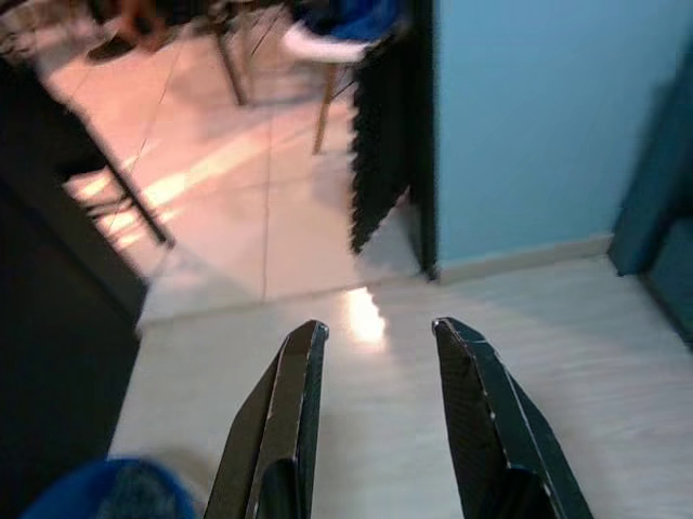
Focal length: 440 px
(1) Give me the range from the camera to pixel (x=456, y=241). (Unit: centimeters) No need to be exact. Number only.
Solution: 100
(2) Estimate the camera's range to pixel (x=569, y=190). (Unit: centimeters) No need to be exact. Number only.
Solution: 92
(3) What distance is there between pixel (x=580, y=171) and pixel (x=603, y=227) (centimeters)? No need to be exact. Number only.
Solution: 21
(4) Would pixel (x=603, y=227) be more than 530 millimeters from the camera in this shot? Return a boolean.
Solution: true
